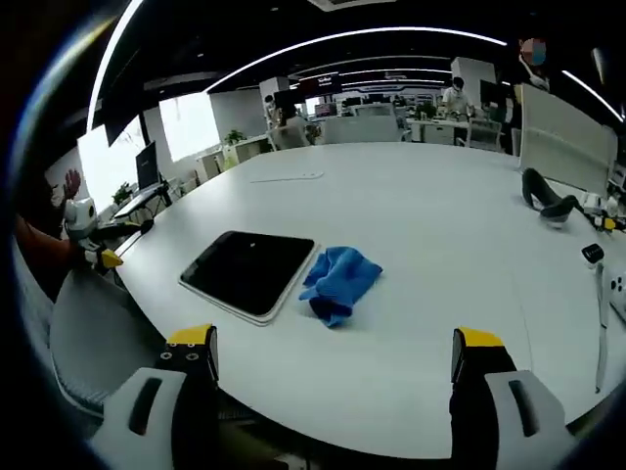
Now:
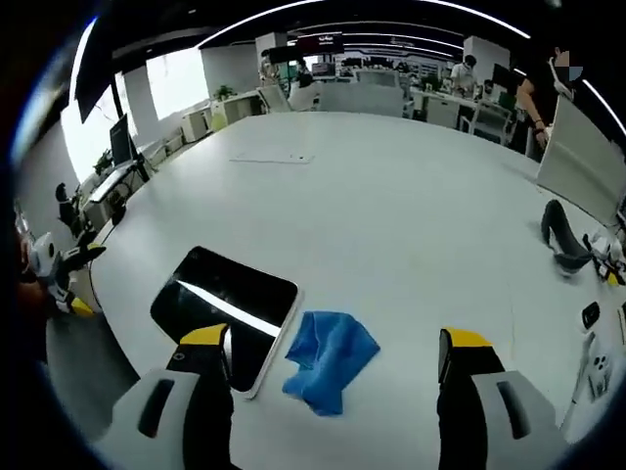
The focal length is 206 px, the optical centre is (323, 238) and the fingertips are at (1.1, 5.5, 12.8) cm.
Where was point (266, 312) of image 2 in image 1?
[285, 263]
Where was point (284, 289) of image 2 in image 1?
[302, 246]
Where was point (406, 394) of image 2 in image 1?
[413, 312]
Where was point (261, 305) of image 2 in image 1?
[281, 259]
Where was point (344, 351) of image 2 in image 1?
[353, 271]
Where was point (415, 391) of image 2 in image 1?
[421, 309]
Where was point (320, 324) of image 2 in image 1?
[331, 253]
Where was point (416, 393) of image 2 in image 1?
[422, 311]
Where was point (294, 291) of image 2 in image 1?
[311, 244]
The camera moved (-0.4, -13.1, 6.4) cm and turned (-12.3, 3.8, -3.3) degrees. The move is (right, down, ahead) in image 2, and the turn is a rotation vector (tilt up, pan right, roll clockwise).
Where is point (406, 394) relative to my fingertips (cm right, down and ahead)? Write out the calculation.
Match in image 1: (413, 312)
Lens distortion: too large to triangulate
Estimated depth ≈ 16.0 cm
Right of the camera ≈ 8.9 cm
Down from the camera ≈ 16.6 cm
Offset = (right, down, depth) - fingertips = (8.9, 16.6, 16.0) - (1.1, 5.5, 12.8) = (7.8, 11.1, 3.2) cm
Between the fingers? no
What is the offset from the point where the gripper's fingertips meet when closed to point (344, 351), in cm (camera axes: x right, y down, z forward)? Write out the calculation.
Match in image 1: (353, 271)
Lens distortion: too large to triangulate
Estimated depth ≈ 18.9 cm
Right of the camera ≈ 2.2 cm
Down from the camera ≈ 11.6 cm
Offset = (right, down, depth) - fingertips = (2.2, 11.6, 18.9) - (1.1, 5.5, 12.8) = (1.1, 6.1, 6.1) cm
Between the fingers? no
